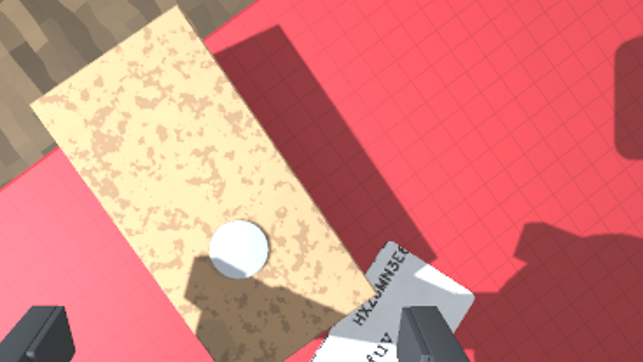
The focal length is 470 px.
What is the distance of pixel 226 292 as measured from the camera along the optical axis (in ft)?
0.523

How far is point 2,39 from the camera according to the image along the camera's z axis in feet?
2.627

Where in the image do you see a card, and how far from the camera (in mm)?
[369,336], 231 mm

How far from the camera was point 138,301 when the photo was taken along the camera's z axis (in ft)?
0.694

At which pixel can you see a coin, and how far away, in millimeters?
(238,249), 159 millimeters

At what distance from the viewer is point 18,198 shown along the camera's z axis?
0.672 ft

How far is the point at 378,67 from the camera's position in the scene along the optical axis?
0.243 metres

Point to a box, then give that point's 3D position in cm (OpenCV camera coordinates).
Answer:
[194, 182], at (-4.5, 0.1, 16.0)
